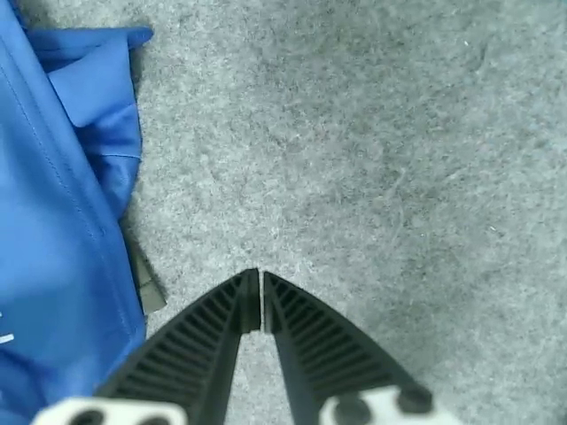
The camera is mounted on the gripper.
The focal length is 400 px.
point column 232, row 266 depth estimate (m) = 0.244
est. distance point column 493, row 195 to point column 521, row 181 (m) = 0.017
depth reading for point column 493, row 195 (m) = 0.228
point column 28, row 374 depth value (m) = 0.189
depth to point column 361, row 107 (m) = 0.220
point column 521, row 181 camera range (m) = 0.226
